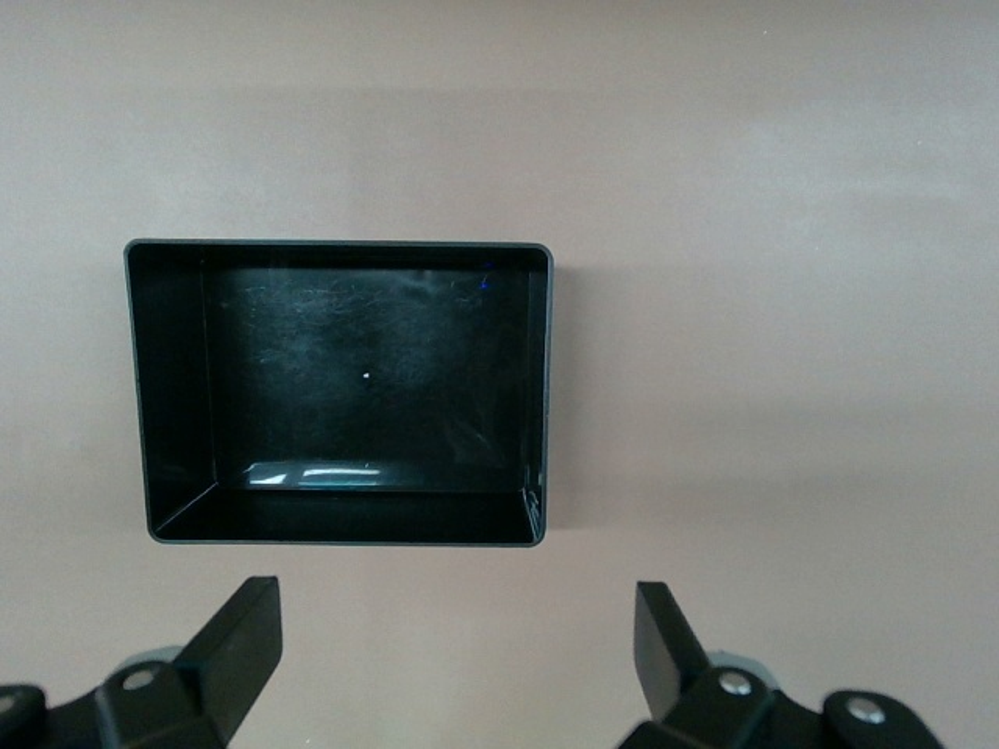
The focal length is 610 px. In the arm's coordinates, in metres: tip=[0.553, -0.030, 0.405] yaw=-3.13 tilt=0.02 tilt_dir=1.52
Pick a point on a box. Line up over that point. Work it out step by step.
Box: at (341, 390)
Where the gripper would land: (488, 383)
Error right in the picture ≈ -0.136 m
Error up in the picture ≈ -0.004 m
Picture right, in the arm's axes = (cos(yaw), sin(yaw)) = (cos(-3.13), sin(-3.13)) = (-1.000, -0.012)
Picture up, in the arm's axes = (-sin(yaw), cos(yaw)) = (0.012, -1.000)
Move = error right × picture right + error up × picture up = -0.136 × (-1.000, -0.012) + (-0.004) × (0.012, -1.000) = (0.136, 0.006) m
Target = tip + move = (0.553, -0.030) + (0.136, 0.006) = (0.689, -0.024) m
Distance to move = √(0.136² + 0.006²) = 0.136 m
Lined up to begin with (within 0.02 m)? 0.136 ≥ 0.02, so no
